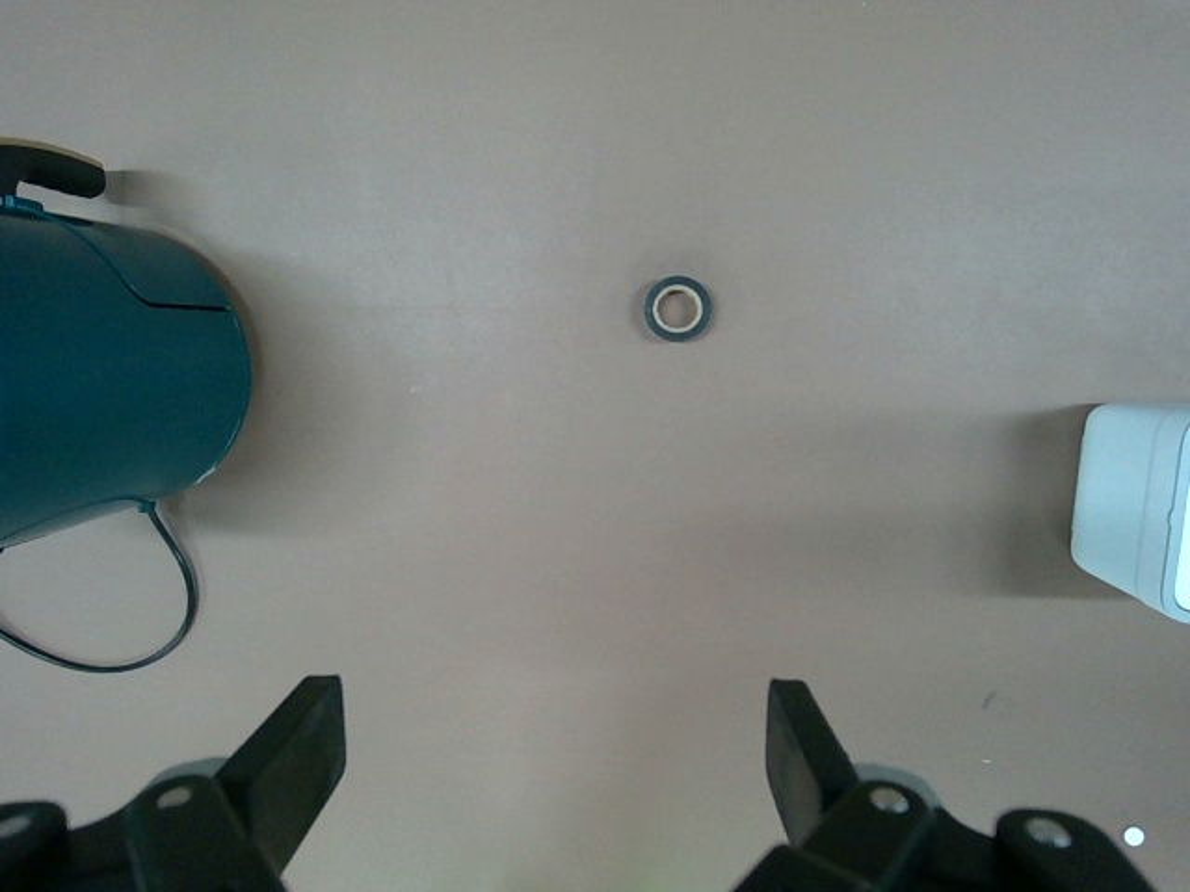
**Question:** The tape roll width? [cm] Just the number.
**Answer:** 5.5

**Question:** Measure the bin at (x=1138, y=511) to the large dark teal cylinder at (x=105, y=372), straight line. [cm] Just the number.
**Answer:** 70.0

